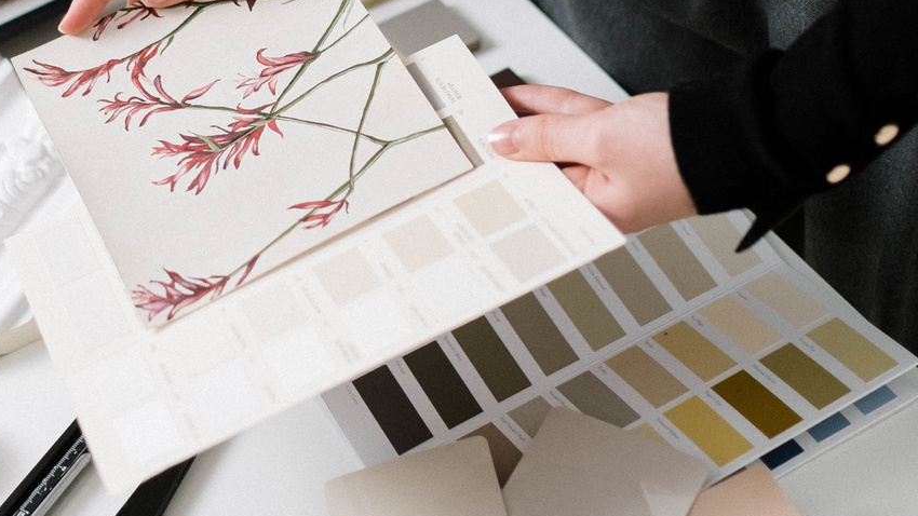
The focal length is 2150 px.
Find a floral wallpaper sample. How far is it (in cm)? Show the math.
Position in the image: (238, 127)
Edges: (68, 168), (416, 87)
Size in pixels = √((416 − 68)² + (168 − 87)²) = 357 px
True size ≈ 16.2 cm
Depth = focal length × true size ÷ size in pixels = 2150 × 16.2 ÷ 357 = 97.6 cm
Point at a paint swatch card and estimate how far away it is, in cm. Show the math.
Position in the image: (298, 296)
Edges: (62, 375), (571, 187)
Size in pixels = √((571 − 62)² + (375 − 187)²) = 543 px
True size ≈ 22.8 cm
Depth = focal length × true size ÷ size in pixels = 2150 × 22.8 ÷ 543 = 90.3 cm
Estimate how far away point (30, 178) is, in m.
1.116
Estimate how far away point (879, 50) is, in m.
0.856
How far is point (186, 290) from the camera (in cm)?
92.1
